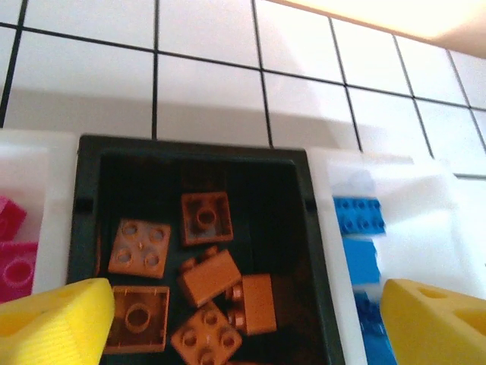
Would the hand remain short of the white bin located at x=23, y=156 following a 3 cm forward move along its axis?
yes

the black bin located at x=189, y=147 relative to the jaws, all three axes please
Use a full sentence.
In gripper coordinates, the offset from the fingertips to the black bin located at x=189, y=147 is 2.8 cm to the left, 2.1 cm up and 7.6 cm forward.

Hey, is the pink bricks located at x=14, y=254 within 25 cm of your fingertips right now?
yes

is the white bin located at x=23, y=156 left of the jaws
yes

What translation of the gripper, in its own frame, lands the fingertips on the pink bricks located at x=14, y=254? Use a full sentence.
Measured from the fingertips in the gripper's frame, the pink bricks located at x=14, y=254 lie 12.3 cm to the left, 3.2 cm down and 5.6 cm forward.

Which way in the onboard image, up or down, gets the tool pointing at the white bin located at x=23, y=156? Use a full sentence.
In the camera picture, the vertical way to aim at the white bin located at x=23, y=156 is up.

